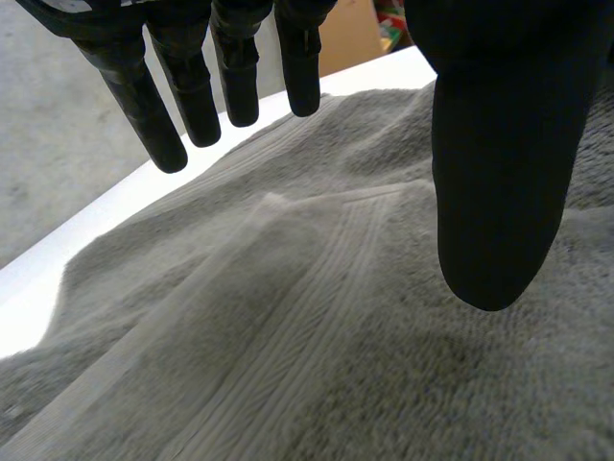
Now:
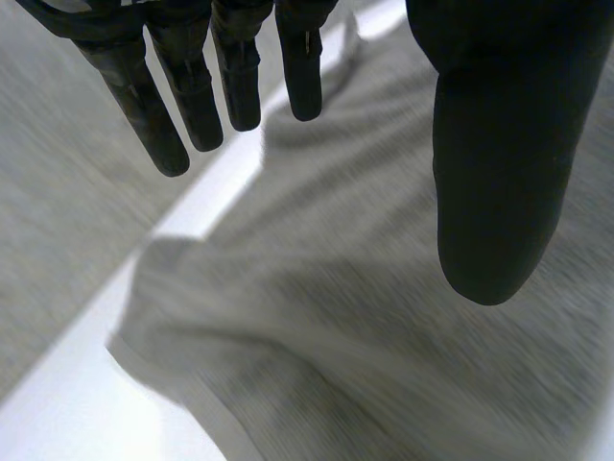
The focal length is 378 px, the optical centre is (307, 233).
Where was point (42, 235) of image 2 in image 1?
out of view
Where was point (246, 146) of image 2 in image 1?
[74, 233]
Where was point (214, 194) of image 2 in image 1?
[5, 298]
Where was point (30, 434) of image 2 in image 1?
out of view
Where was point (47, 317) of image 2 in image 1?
out of view
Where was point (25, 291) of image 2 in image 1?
out of view
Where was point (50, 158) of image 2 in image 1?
out of view
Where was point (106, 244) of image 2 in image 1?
out of view
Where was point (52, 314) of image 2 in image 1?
out of view
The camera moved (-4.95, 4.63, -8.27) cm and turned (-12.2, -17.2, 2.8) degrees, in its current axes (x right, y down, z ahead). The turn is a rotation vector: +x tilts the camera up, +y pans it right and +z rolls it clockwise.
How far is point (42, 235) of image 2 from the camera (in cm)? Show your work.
In image 1: out of view, so can't triangulate
Depth: about 54.6 cm
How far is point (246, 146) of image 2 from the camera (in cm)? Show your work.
In image 1: (74, 233)
Lens distortion: small
Corrected for the turn = (74, 233) rotated by (12.2, 17.2, -2.8) degrees = (205, 164)
Shift in x = 205 - 246 = -41 px
Pixels from centre = 205 - 307 = -102 px
Depth = (focal length * move right - pixels from centre * move ahead) / shift = (378 * (-4.95) - (-102) * (-8.27)) / (-41) = (-1871.1 - 843.54) / (-41) = -2714.64 / (-41) = 66.2 cm
